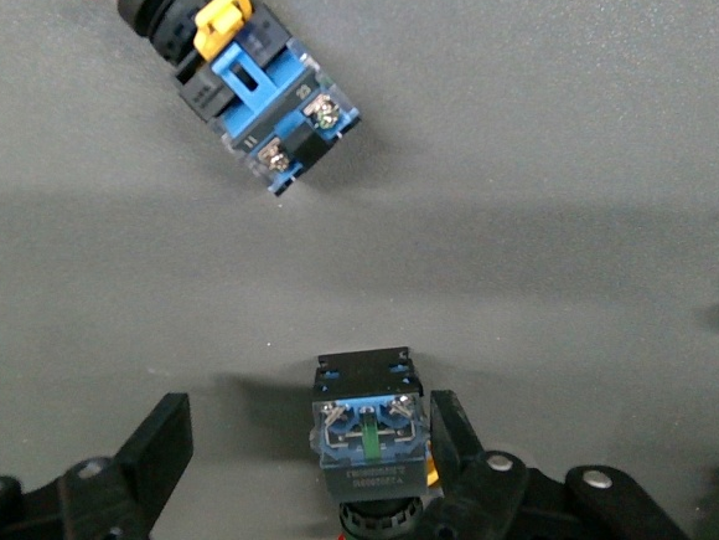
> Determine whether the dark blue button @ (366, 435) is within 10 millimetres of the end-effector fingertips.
No.
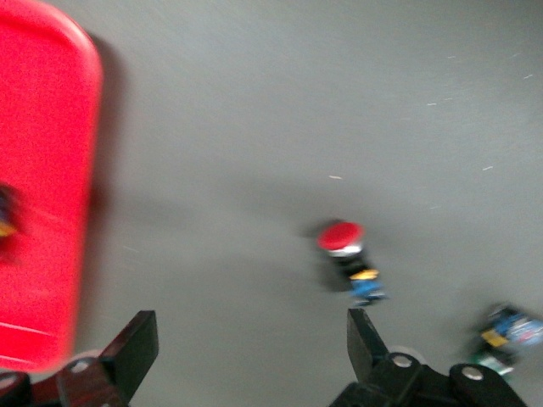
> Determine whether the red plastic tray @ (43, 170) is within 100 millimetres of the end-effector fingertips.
No.
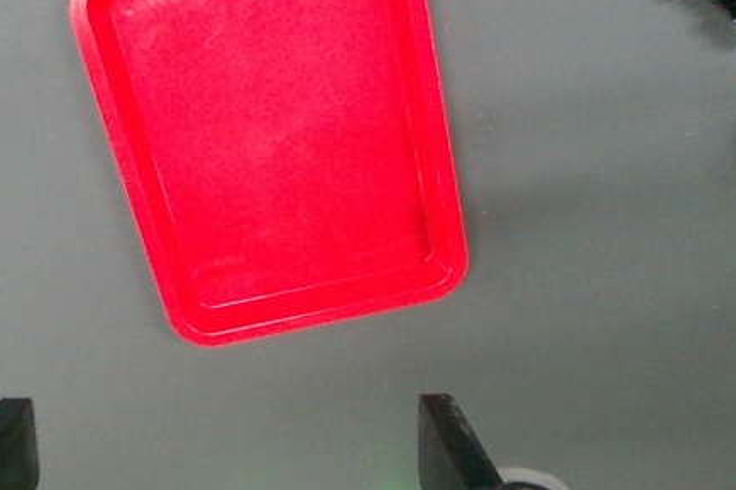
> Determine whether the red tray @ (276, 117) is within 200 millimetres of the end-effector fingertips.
No.
